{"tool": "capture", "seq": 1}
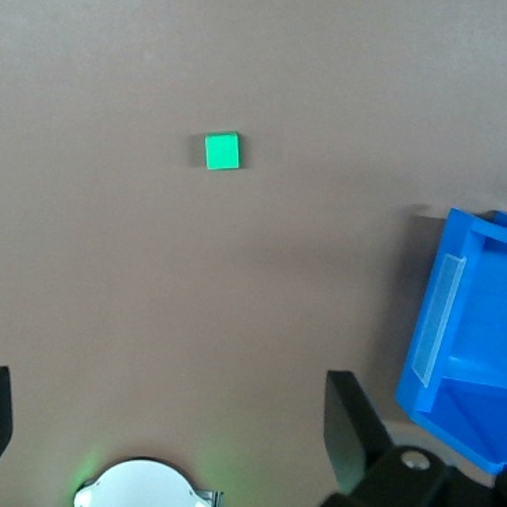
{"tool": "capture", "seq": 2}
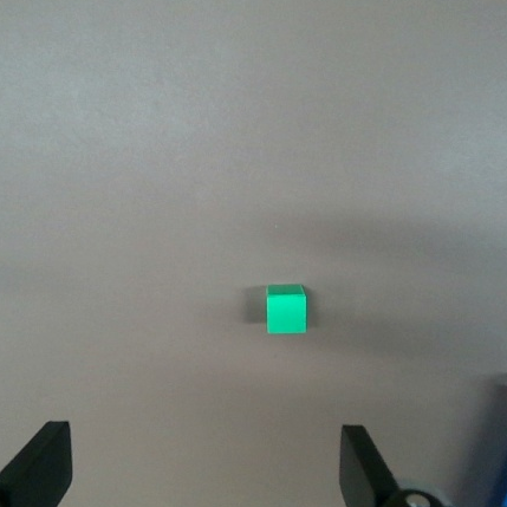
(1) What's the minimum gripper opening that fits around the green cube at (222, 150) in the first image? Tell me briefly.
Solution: Roughly 40 millimeters.
